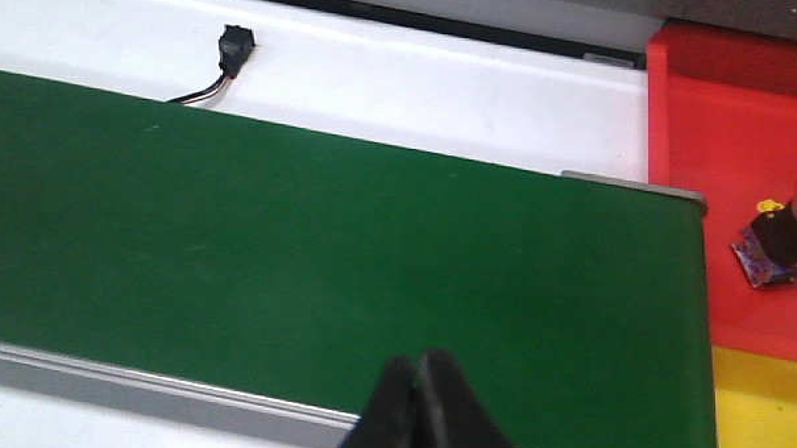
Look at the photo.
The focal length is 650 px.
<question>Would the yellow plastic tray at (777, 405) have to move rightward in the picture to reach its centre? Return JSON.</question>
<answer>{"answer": "no"}</answer>
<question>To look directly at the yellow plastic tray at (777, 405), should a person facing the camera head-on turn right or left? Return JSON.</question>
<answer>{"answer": "left"}</answer>
